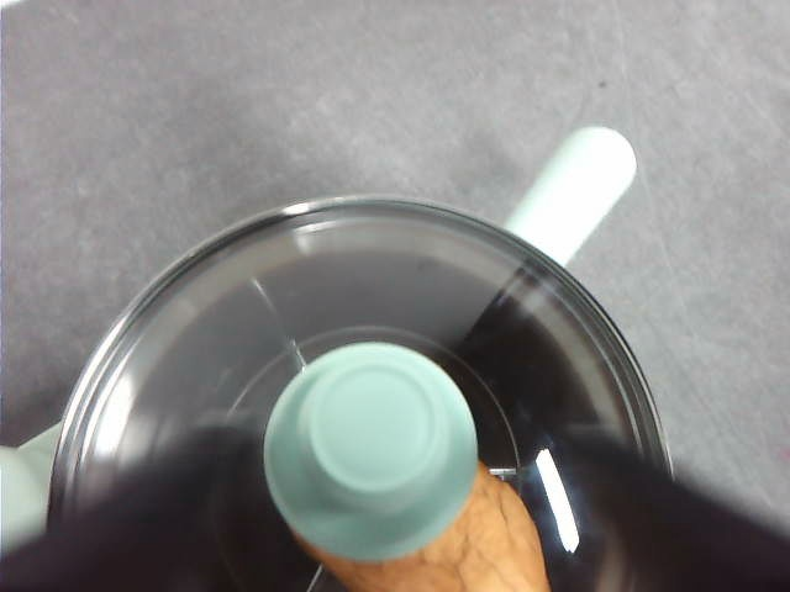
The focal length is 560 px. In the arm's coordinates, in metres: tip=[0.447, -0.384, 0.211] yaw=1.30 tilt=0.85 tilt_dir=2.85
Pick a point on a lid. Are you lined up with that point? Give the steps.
Lid: at (314, 278)
Spot straight below the gripper: (408, 431)
Gap right in the image ≈ -0.029 m
Gap up in the image ≈ 0.057 m
Image right, in the arm's axes = (cos(yaw), sin(yaw)) = (cos(1.30), sin(1.30)) = (0.267, 0.964)
Image up, in the arm's axes = (-sin(yaw), cos(yaw)) = (-0.964, 0.267)
Move = gap right × image right + gap up × image up = -0.029 × (0.267, 0.964) + 0.057 × (-0.964, 0.267) = (-0.063, -0.013) m
Goal = tip + move = (0.447, -0.384) + (-0.063, -0.013) = (0.384, -0.397) m
Distance to move = √((-0.063)² + (-0.013)²) = 0.064 m
Lined up (within 0.02 m)? 0.064 ≥ 0.02, so no
